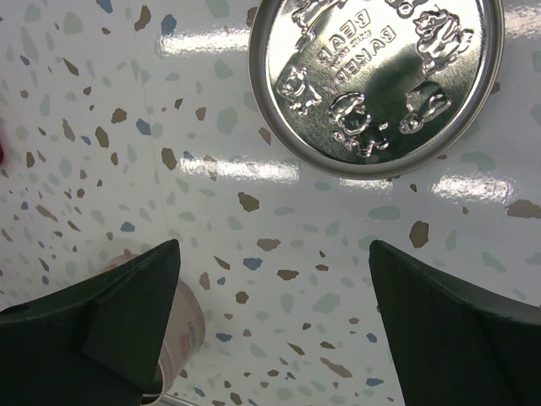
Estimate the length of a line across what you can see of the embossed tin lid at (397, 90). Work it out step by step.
Real size ≈ 13.8 cm
Edge pixels: (253, 90), (490, 90)
Size in pixels = 490 - 253 = 237 px
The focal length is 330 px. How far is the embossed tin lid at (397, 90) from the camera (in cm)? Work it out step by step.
Depth = focal length × real size / size in pixels = 330 × 13.8 / 237 = 19.2 cm
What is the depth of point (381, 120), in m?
0.20
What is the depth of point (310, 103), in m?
0.22
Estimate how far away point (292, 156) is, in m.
0.24
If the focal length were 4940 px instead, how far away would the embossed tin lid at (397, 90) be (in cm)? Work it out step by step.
Depth = focal length × real size / size in pixels = 4940 × 13.8 / 237 = 287.6 cm
